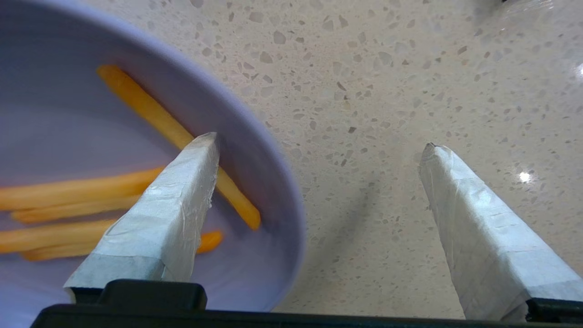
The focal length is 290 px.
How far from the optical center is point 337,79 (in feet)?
0.384

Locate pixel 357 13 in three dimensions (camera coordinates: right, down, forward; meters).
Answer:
(0.023, -0.054, 0.104)

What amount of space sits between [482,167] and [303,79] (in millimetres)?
102

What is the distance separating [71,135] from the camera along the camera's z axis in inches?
5.28

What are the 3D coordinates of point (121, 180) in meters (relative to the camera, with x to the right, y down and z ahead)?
(-0.085, 0.007, 0.144)

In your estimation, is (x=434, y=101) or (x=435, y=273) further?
(x=435, y=273)

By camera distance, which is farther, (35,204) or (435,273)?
(435,273)

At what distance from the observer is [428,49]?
112mm

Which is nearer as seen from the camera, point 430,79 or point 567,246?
point 430,79

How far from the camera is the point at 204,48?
0.109m

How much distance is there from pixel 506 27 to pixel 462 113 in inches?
1.39

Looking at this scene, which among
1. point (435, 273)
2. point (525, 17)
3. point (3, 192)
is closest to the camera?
point (525, 17)

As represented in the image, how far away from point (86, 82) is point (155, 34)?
1.58 inches

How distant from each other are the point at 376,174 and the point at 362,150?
0.017 metres

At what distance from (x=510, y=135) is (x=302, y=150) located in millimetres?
98

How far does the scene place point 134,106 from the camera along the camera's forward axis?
0.123 meters

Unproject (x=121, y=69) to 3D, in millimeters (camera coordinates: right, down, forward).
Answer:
(-69, -39, 117)

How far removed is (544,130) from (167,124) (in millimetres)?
173

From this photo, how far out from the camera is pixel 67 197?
0.146 meters

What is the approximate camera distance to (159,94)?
0.123 metres

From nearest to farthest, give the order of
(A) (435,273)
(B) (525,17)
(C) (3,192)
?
(B) (525,17) → (C) (3,192) → (A) (435,273)

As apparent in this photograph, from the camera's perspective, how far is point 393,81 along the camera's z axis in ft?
0.390

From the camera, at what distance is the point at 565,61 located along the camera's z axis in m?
0.118
